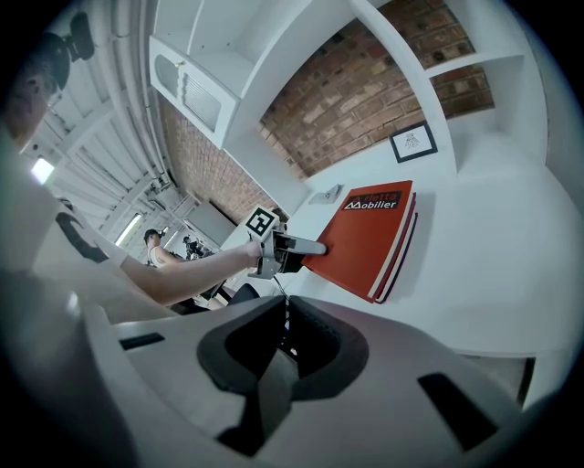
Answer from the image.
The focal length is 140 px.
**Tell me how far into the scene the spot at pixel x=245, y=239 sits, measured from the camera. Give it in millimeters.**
1305 mm

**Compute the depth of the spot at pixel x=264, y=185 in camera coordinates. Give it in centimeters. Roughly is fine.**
69 cm

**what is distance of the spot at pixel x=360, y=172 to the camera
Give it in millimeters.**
558 mm

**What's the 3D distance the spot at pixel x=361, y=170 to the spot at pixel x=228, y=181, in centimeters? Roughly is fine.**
143 cm

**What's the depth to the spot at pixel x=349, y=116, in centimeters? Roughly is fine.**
47 cm

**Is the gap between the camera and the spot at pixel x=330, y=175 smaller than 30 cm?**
No

